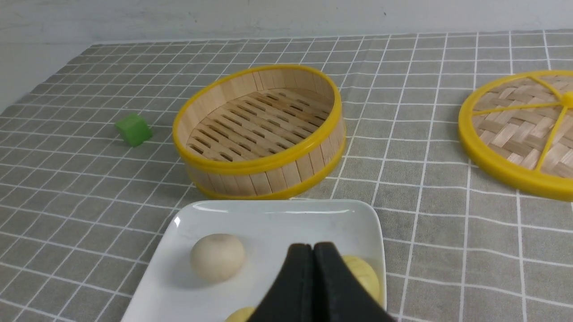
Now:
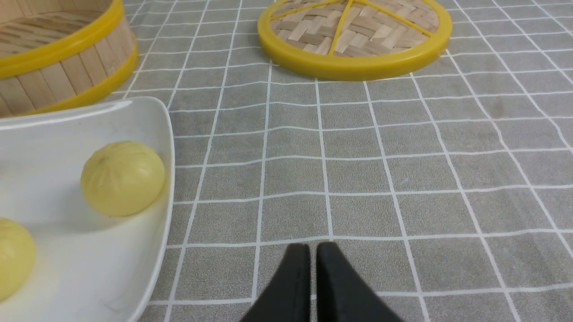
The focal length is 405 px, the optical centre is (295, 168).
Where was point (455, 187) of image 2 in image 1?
out of view
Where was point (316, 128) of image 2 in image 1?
[516, 255]
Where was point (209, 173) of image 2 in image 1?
[411, 287]
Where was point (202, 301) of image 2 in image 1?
out of view
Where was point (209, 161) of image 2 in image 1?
[411, 272]
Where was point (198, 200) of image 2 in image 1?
[402, 314]
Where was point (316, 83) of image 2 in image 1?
[517, 196]
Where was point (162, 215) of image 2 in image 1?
out of view
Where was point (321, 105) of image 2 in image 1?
[522, 227]
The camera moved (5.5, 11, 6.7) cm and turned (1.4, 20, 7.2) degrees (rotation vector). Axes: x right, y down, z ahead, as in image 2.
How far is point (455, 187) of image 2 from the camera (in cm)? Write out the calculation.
Match in image 1: out of view, so can't triangulate
Depth by eye ≈ 29.7 cm
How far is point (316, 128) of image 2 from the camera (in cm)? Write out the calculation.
Match in image 1: (516, 255)
Lens distortion: small
With the camera's turn undone = (516, 255) rotated by (-1.4, -20, -7.2) degrees = (366, 238)
Disparity in y = 238 - 128 = 110 px
Pixels from centre = 238 - 168 = 70 px
Depth = (focal length * move down - pixels from centre * move ahead) / disparity = (405 * 11 - 70 * 6.7) / 110 = (4455 - 469) / 110 = 3986 / 110 = 36.2 cm
